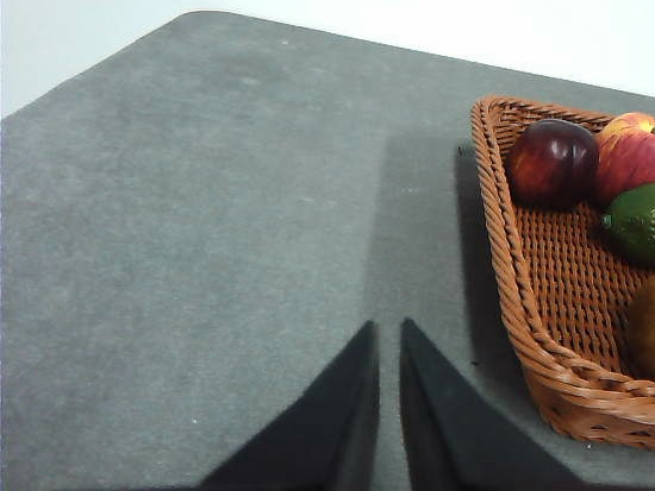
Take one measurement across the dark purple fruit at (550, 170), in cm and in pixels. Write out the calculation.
Physical size ~ 6.3 cm
Edges: (545, 209), (557, 119)
Size in the image = sqrt((557 - 545)**2 + (209 - 119)**2) = 91 px
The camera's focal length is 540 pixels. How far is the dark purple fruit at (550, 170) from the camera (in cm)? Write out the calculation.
Distance from the camera = focal length * physical size / size in the image = 540 * 6.3 / 91 = 37.4 cm
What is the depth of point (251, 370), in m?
0.25
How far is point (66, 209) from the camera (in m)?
0.32
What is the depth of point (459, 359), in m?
0.27
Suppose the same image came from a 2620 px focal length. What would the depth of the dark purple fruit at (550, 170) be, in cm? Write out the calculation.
Distance from the camera = focal length * physical size / size in the image = 2620 * 6.3 / 91 = 181.4 cm
